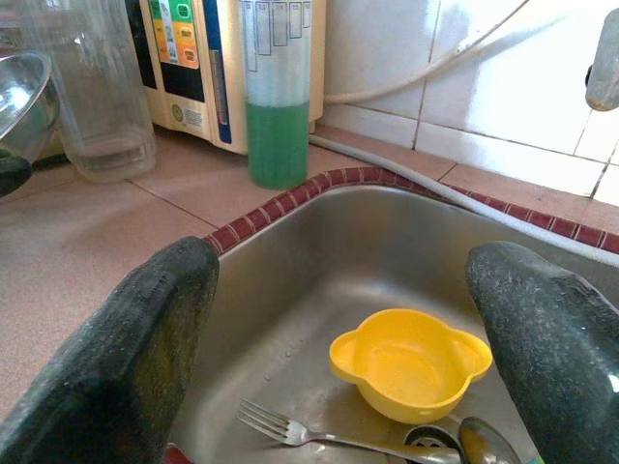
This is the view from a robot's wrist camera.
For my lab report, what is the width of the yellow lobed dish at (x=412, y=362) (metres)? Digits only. 0.107
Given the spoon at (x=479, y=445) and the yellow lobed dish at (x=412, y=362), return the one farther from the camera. yellow lobed dish
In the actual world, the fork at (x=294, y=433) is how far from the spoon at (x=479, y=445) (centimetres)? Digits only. 15.7
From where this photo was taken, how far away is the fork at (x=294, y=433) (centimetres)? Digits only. 33.9
